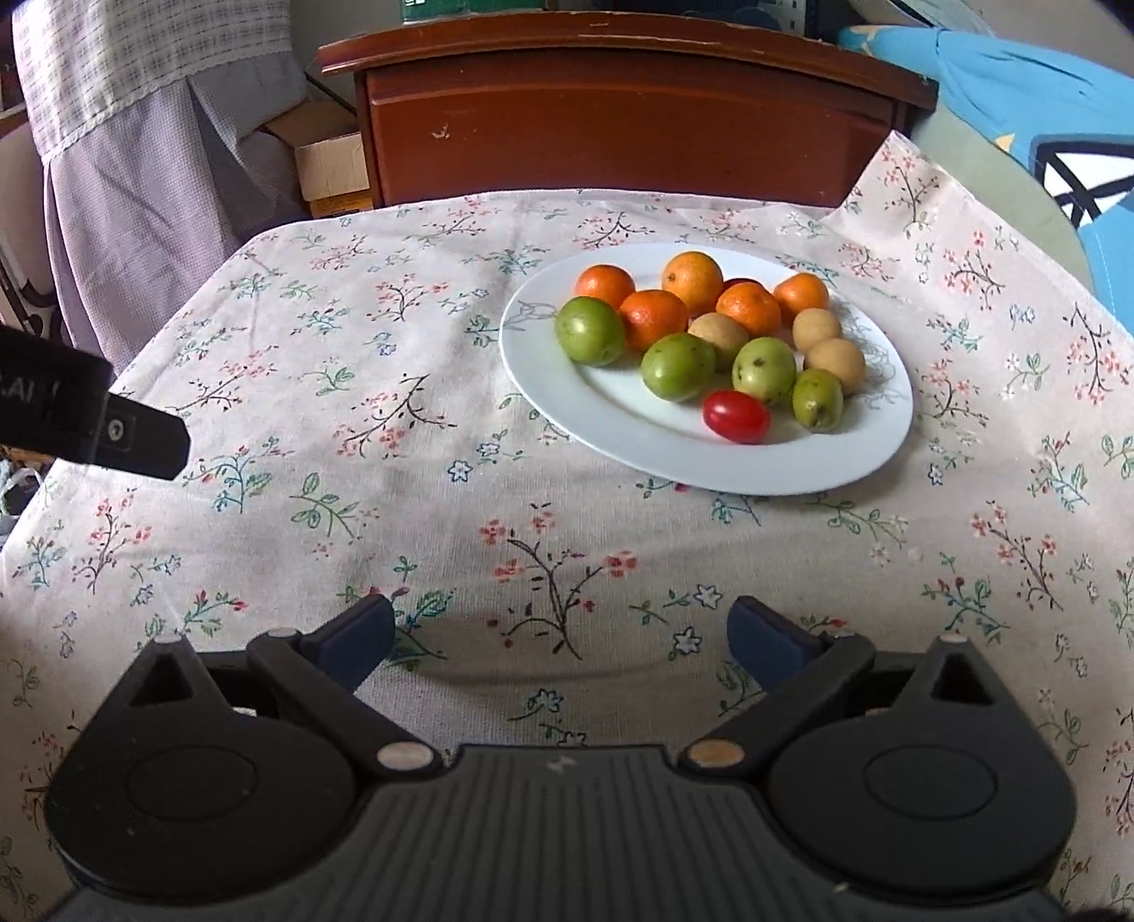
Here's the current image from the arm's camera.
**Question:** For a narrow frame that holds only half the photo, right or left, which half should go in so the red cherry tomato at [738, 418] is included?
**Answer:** right

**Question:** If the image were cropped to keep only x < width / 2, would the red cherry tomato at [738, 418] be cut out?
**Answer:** yes

